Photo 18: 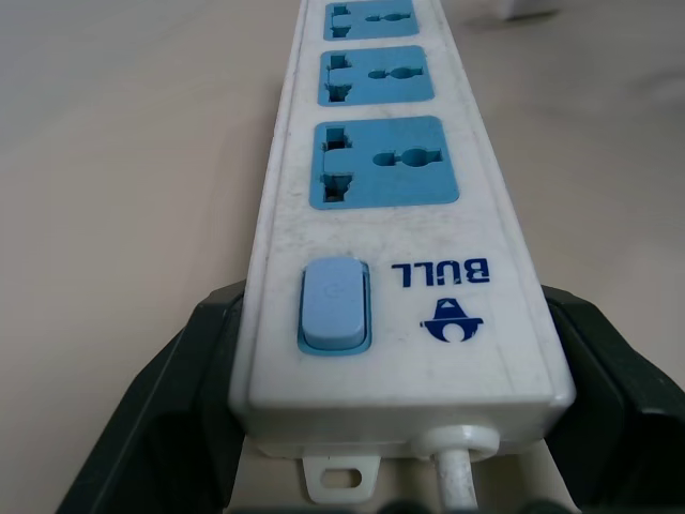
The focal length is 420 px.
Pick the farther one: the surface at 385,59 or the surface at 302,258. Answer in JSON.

{"estimate": "surface at 385,59"}

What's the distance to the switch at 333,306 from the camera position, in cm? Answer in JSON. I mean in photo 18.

{"estimate_cm": 7.1}

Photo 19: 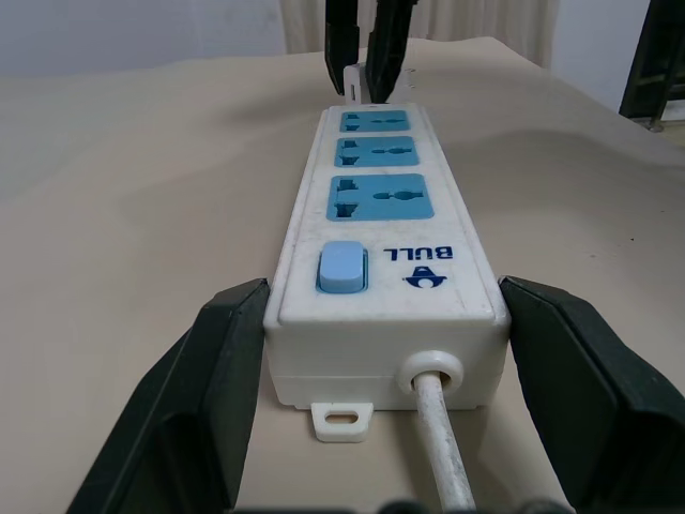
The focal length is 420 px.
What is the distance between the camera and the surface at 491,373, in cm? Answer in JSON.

{"estimate_cm": 9.9}

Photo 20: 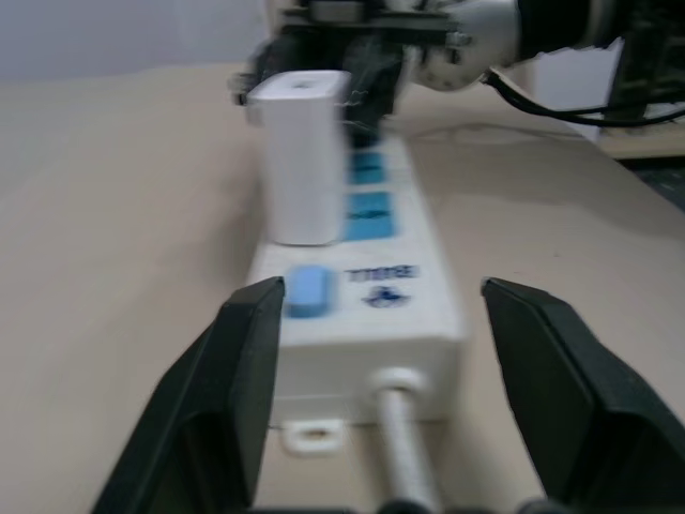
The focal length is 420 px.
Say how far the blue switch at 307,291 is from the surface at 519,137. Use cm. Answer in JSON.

{"estimate_cm": 25.7}

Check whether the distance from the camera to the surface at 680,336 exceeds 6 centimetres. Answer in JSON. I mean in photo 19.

{"estimate": true}

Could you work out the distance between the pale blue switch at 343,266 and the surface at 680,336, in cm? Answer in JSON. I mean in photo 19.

{"estimate_cm": 10.5}

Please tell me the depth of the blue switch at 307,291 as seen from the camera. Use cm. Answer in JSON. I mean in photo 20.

{"estimate_cm": 11.2}

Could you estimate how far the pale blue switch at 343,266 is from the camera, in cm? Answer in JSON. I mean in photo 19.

{"estimate_cm": 10.1}

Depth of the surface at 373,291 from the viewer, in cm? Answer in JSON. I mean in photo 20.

{"estimate_cm": 11.6}

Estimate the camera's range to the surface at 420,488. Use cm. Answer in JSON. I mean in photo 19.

{"estimate_cm": 9.1}

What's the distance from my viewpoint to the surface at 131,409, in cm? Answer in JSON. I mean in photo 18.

{"estimate_cm": 6.1}

